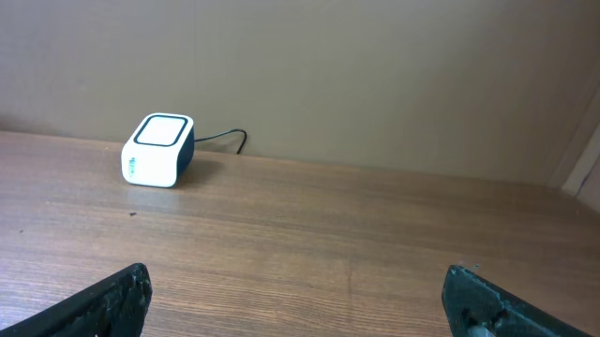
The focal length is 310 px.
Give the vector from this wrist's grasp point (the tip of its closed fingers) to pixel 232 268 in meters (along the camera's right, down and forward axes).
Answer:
(-0.074, 0.080, 0.249)

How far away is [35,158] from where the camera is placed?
0.540m

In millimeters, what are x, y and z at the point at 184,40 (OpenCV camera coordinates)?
(-207, -233, 555)

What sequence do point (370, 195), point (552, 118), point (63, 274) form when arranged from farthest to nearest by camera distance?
point (552, 118)
point (370, 195)
point (63, 274)

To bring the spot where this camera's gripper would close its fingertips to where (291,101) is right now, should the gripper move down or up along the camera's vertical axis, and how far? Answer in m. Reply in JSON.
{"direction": "up", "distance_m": 0.163}

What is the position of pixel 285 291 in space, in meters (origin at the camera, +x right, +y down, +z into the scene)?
(-0.013, 0.132, 0.322)

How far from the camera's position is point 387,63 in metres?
0.555

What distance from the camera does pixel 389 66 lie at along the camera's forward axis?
0.558m

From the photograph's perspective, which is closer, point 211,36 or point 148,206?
point 148,206

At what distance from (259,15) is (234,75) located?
115mm

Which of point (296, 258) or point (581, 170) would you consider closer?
point (296, 258)

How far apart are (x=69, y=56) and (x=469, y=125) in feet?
2.576

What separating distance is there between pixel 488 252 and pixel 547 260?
0.080 m

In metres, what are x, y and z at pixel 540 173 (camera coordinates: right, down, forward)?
(0.508, 0.013, 0.628)

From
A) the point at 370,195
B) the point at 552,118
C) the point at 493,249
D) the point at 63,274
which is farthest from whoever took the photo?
the point at 552,118

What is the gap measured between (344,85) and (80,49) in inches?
19.90

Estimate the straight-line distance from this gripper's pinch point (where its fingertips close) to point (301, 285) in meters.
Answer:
0.255

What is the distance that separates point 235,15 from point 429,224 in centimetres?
47.9

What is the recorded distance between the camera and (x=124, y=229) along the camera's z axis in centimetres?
38.7

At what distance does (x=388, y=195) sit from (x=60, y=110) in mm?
678

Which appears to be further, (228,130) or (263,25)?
(228,130)

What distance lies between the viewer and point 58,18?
54.9 cm

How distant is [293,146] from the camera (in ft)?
2.068

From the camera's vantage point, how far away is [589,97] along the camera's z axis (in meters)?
0.563

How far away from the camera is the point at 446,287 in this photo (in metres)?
0.093

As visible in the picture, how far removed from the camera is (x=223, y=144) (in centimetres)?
63.5

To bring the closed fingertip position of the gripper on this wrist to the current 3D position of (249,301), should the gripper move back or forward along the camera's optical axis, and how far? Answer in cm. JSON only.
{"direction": "forward", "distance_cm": 21.0}
